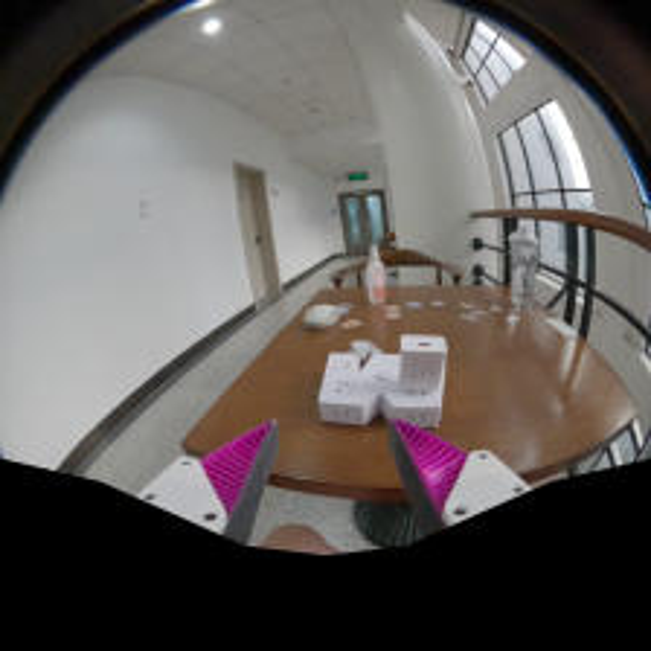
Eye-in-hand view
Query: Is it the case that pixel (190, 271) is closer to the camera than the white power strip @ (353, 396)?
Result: no
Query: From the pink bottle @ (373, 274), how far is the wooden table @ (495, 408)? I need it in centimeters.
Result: Just about 44.9 centimeters.
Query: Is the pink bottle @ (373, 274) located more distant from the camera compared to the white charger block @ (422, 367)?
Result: yes
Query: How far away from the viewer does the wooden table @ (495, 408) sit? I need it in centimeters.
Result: That's 24.4 centimeters.
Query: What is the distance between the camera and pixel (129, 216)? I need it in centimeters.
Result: It's roughly 136.2 centimeters from the lens.
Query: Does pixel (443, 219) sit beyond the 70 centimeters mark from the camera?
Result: yes
